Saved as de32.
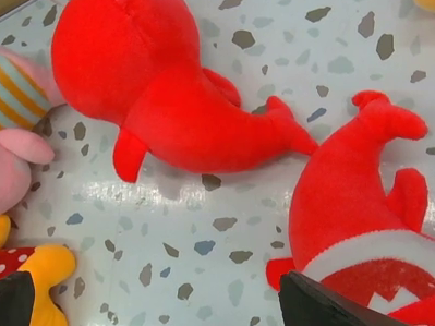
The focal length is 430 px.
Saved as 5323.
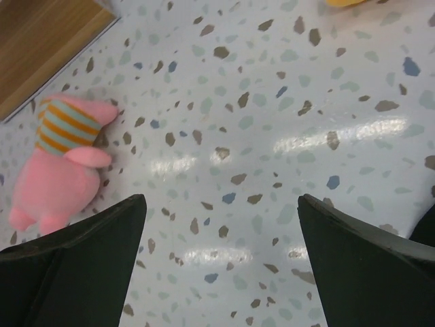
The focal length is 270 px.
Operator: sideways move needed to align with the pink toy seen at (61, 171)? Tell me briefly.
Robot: 8.0 inches left, roughly.
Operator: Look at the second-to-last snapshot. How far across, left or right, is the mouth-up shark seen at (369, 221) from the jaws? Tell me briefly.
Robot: Around 5.2 inches right.
